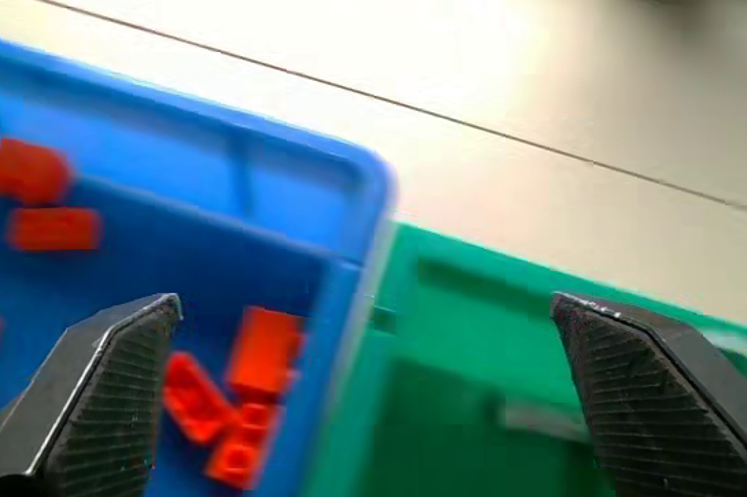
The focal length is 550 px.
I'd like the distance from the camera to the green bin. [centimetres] 20.3 centimetres
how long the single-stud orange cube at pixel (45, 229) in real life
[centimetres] 3.6 centimetres
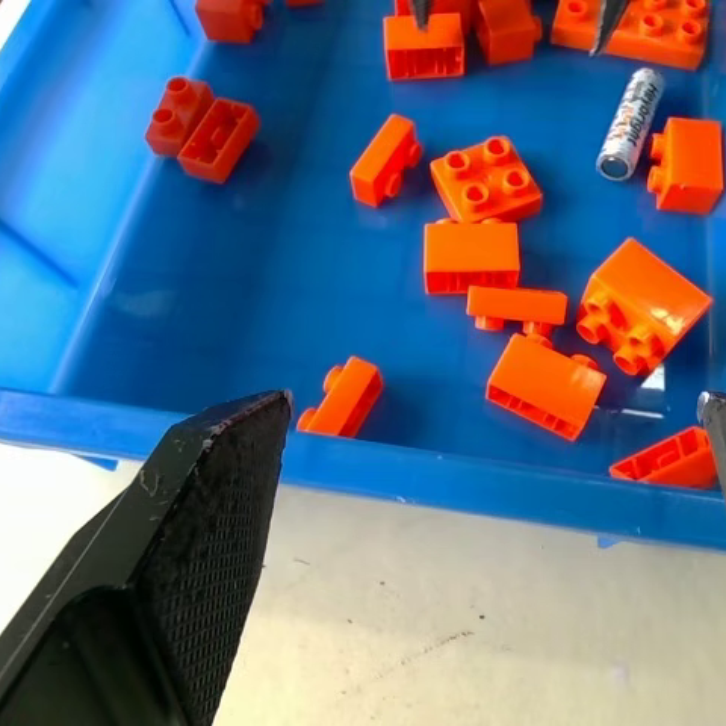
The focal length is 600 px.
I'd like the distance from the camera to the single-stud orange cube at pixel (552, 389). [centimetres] 17.0 centimetres
